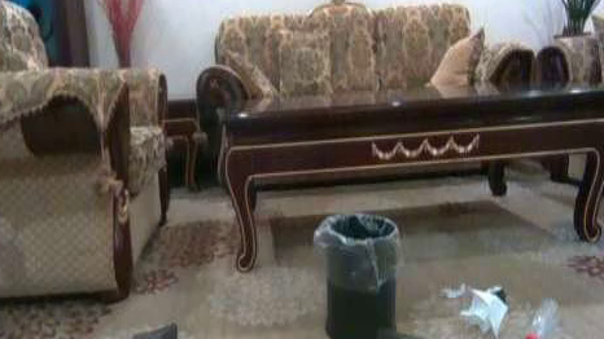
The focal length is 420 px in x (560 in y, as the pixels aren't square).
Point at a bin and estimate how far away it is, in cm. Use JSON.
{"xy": [358, 278], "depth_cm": 119.8}
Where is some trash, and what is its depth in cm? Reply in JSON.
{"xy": [499, 312], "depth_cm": 125.2}
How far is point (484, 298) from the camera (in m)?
1.273
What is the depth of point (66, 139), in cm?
137.3
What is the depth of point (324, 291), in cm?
156.9
